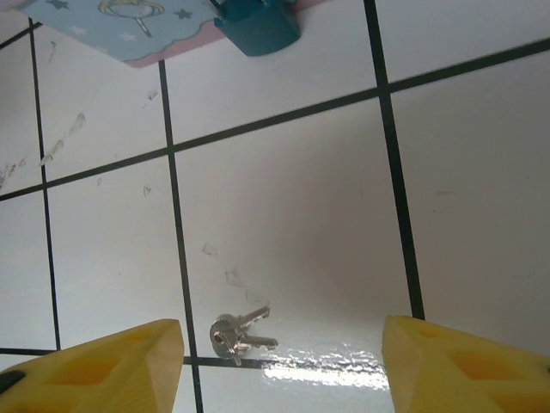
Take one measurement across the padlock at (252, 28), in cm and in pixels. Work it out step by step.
Actual span ≈ 3.1 cm
Edges: (217, 28), (298, 28)
Span in the image = 298 - 217 = 81 px
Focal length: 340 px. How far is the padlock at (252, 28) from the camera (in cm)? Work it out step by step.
Distance = focal length × actual span / span in the image = 340 × 3.1 / 81 = 13.0 cm
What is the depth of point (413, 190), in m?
0.118
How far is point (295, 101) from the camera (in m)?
0.137
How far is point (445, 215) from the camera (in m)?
0.114
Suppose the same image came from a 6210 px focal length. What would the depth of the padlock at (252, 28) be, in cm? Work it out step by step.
Distance = focal length × actual span / span in the image = 6210 × 3.1 / 81 = 237.7 cm
